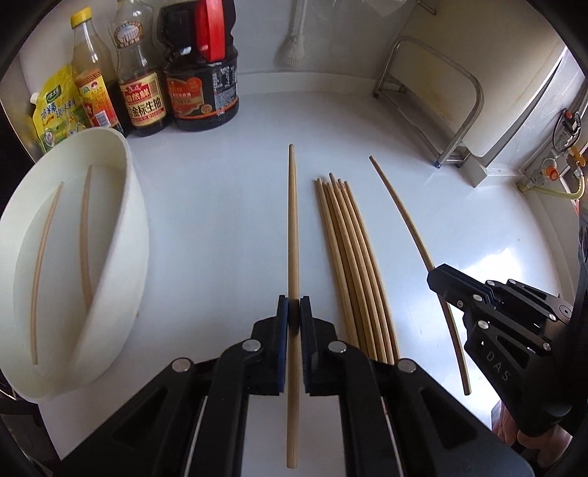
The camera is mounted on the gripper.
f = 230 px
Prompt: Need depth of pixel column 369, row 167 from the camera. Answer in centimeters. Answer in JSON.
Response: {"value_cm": 26.5}

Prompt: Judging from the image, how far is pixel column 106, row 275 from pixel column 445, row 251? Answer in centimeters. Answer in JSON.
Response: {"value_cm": 31.8}

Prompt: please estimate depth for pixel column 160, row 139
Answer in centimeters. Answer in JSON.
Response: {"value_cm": 25.1}

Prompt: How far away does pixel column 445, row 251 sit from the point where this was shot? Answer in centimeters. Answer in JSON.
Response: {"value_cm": 22.6}

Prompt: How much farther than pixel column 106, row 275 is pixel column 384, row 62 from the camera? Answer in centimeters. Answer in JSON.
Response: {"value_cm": 20.7}

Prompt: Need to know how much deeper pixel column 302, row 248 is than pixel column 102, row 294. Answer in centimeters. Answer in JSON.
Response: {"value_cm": 11.4}

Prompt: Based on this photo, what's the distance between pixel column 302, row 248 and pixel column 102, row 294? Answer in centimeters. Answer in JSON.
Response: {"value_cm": 16.5}

